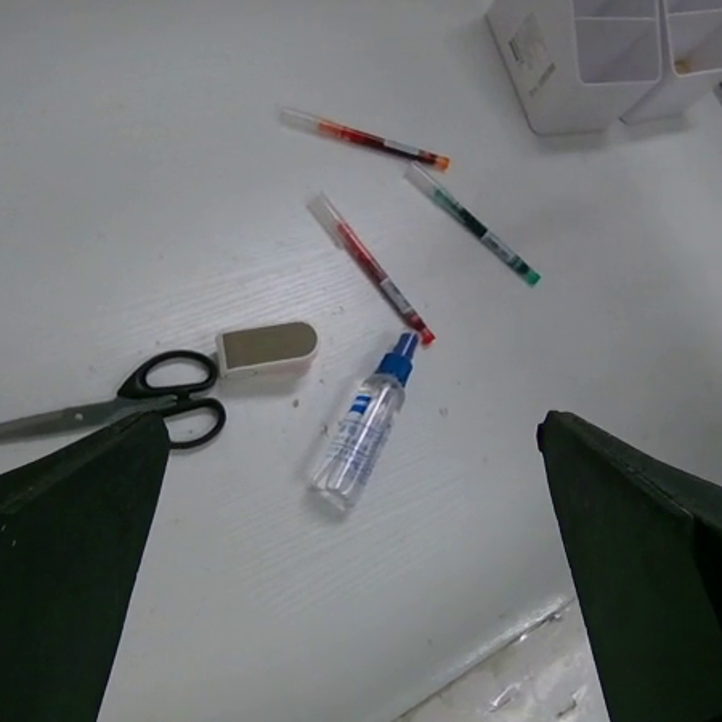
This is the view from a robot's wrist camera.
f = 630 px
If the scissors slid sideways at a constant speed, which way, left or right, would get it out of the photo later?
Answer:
right
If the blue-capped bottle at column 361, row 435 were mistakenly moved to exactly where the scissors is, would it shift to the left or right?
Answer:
left
